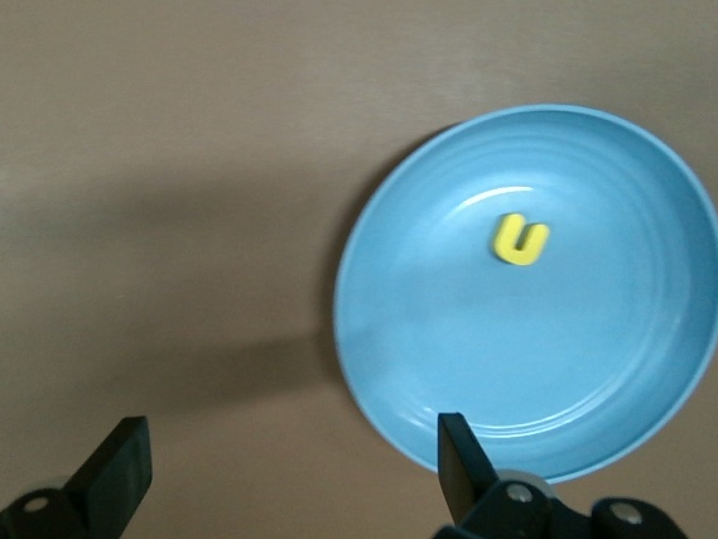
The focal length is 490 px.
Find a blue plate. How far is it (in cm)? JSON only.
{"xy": [627, 355], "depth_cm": 26.5}
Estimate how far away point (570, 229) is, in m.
0.25
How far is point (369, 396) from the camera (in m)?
0.25
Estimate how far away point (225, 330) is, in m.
0.26
